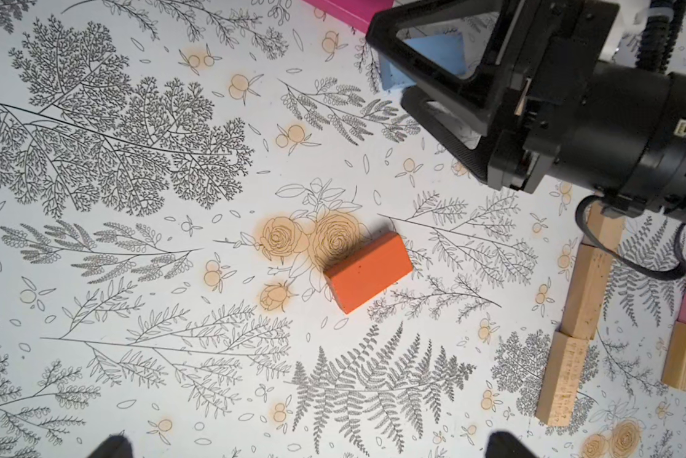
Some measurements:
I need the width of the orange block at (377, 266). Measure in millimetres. 33 millimetres
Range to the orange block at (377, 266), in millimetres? Its depth is about 294 millimetres.
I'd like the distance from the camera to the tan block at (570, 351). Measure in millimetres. 356 millimetres or so.
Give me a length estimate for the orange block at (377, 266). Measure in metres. Roughly 0.060 metres at its longest.
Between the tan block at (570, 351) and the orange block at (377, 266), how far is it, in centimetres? approx 20.1 centimetres
